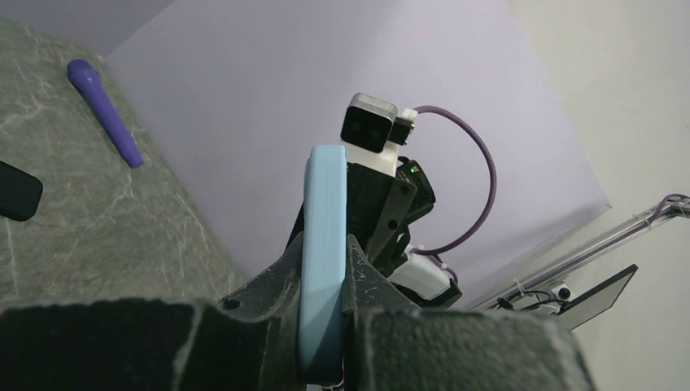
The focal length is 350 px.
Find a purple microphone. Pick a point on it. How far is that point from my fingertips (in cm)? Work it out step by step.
Where the fingertips would meet: at (329, 239), depth ≈ 14.9 cm
Purple microphone: at (82, 73), depth ≈ 67.7 cm
Forward = object depth - fingertip depth = 67.7 - 14.9 = 52.8 cm
Right of the fingertips ≈ -50.4 cm
Down from the fingertips ≈ -25.9 cm
Distance = √(forward² + right² + down²) = √(52.8² + (-50.4)² + (-25.9)²) = 77.5 cm
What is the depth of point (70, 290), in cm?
45.1
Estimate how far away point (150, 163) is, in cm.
77.4
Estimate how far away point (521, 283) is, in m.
0.816
